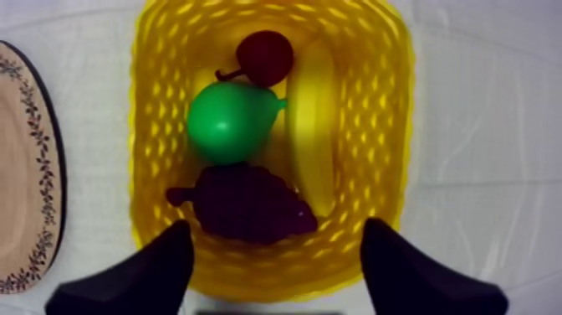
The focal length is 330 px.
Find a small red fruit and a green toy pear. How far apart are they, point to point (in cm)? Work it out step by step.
Small red fruit: pixel (265, 57), depth ≈ 23.7 cm
Green toy pear: pixel (225, 126), depth ≈ 22.4 cm
Offset across the image ≈ 6.1 cm
Depth offset = 23.7 - 22.4 = 1.3 cm
Distance = √(offset across the image² + depth offset²) = √(6.1² + 1.3²) = 6.2 cm
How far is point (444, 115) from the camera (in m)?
0.31
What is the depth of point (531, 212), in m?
0.35
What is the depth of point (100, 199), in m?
0.27
